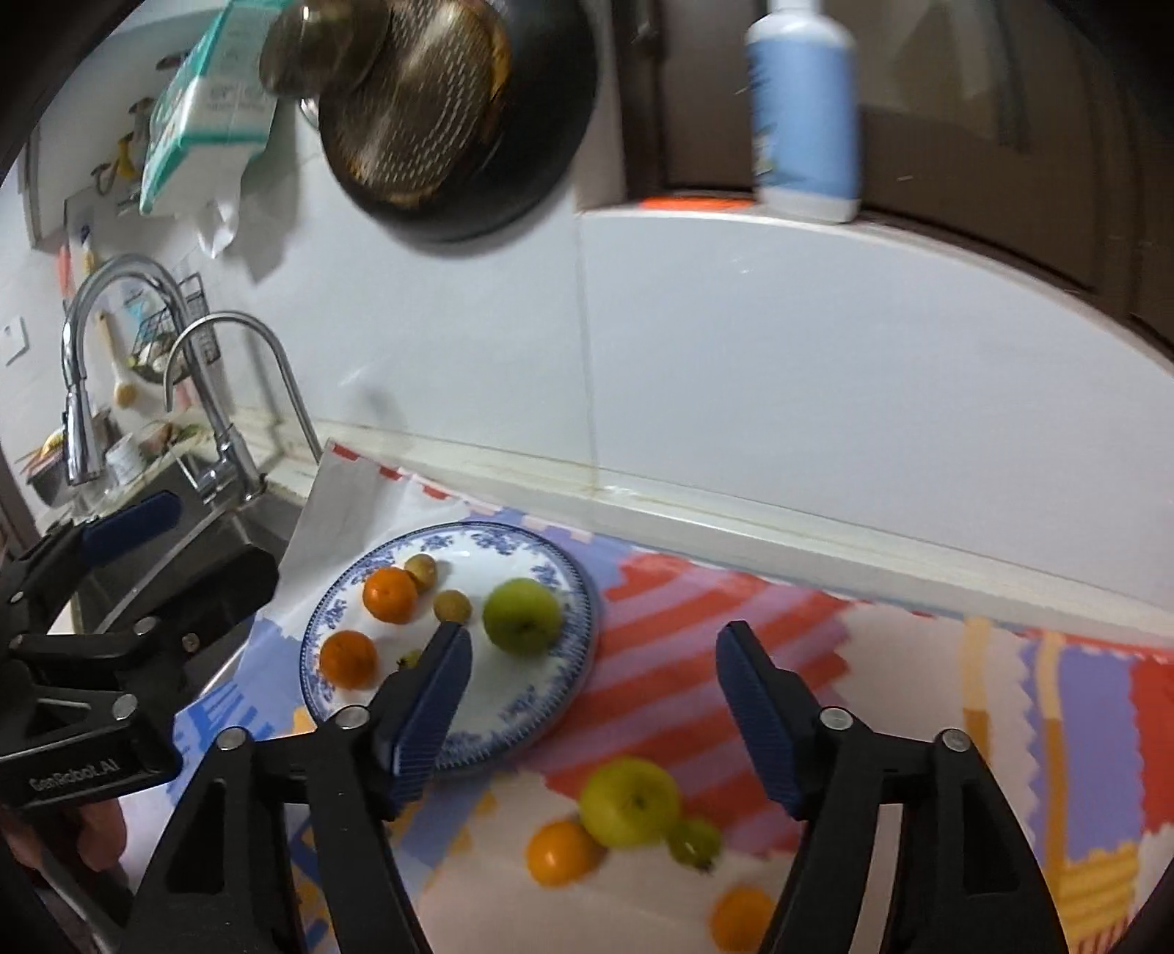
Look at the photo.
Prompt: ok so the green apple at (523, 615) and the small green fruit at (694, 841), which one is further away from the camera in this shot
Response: the green apple

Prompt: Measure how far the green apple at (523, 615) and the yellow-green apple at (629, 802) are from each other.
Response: approx. 130 millimeters

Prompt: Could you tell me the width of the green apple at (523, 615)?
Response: approx. 51 millimeters

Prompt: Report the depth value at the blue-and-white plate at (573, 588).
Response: approx. 317 millimeters

